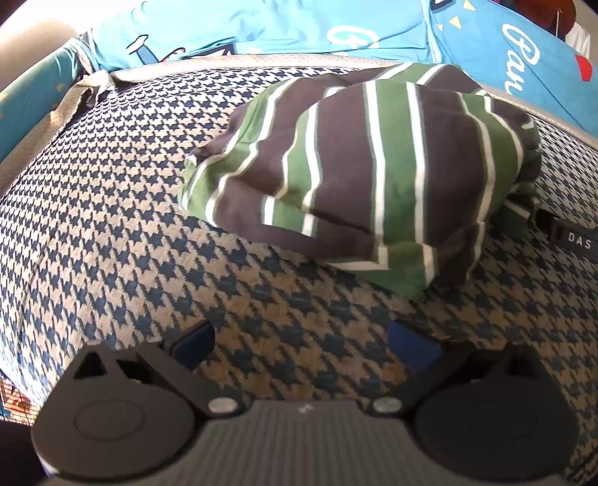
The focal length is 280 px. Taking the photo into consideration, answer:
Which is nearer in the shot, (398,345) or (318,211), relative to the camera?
(398,345)

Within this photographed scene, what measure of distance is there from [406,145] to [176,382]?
0.160m

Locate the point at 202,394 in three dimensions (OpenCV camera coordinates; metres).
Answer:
(-0.027, 0.035, 0.062)

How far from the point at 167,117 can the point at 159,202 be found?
153 millimetres

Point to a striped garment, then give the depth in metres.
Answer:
(358,164), 0.164 metres

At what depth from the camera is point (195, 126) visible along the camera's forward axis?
0.891 ft

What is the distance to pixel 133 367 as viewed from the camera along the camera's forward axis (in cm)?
7.6

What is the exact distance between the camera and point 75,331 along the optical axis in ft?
0.494

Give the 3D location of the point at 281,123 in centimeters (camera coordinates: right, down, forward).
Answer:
(-1.9, -10.9, 20.6)

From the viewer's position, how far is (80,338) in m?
0.148

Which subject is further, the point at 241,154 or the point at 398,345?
the point at 241,154

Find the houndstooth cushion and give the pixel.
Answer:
[111, 224]

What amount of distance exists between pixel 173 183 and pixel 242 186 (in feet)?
0.303

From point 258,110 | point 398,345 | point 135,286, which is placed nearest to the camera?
point 398,345

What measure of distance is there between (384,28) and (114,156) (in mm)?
414

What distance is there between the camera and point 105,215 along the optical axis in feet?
0.687

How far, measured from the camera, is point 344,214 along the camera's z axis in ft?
0.522

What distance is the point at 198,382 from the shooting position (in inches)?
2.64

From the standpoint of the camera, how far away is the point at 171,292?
0.169 metres
